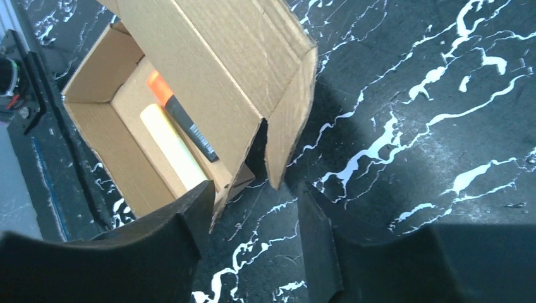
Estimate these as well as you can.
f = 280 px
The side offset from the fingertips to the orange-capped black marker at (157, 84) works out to 10.0 centimeters left.
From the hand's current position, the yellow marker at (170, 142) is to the left.
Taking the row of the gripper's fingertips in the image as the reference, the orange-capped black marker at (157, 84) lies above it.
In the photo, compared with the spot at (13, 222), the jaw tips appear higher.
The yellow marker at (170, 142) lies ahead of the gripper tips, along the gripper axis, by 10.1 centimeters.
